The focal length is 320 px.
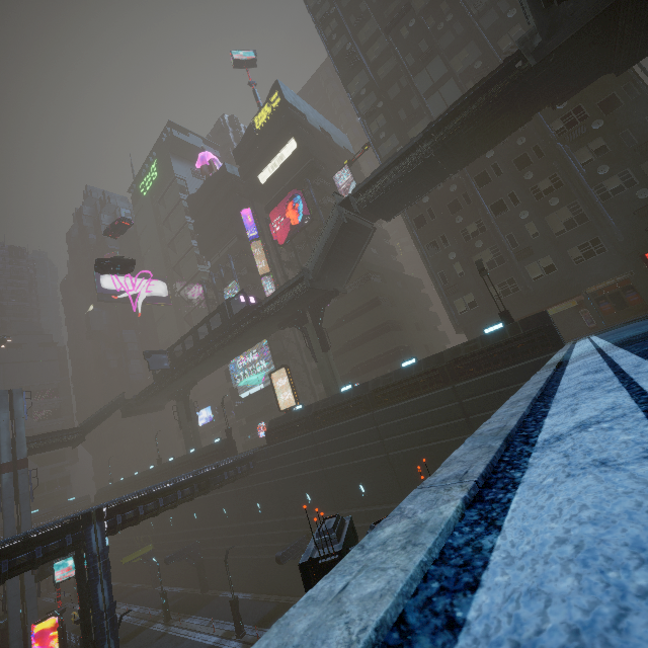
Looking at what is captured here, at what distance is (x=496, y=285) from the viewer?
91.9ft

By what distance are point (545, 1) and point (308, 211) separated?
2636cm

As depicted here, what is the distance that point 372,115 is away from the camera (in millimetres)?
34094

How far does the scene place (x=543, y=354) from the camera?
54.8 ft

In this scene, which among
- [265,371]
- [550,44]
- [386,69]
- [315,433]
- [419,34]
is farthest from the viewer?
[265,371]

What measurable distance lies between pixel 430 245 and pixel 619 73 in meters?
15.3

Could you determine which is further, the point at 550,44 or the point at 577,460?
the point at 550,44

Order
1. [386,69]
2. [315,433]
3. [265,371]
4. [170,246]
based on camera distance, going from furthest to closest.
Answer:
[170,246]
[265,371]
[386,69]
[315,433]

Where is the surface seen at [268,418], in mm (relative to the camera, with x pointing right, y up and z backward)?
(-7590, -13021, -44562)

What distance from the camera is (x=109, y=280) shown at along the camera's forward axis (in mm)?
63062

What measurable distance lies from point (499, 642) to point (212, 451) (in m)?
39.4

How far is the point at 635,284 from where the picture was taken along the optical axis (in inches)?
888

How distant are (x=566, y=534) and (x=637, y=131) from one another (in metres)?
33.5

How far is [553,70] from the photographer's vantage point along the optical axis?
18.1 meters

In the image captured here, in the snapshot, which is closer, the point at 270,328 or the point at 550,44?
the point at 550,44

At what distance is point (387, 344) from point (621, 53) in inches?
991

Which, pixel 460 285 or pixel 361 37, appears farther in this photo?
pixel 361 37

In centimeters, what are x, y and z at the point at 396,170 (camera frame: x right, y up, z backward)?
(499, 1057, -2233)

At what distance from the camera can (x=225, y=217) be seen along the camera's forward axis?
51.6 metres

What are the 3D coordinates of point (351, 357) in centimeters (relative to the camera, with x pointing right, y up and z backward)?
(312, -380, -3628)

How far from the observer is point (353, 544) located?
32.6 ft

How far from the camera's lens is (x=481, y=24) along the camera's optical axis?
2764 centimetres

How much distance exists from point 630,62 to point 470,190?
12.0 meters
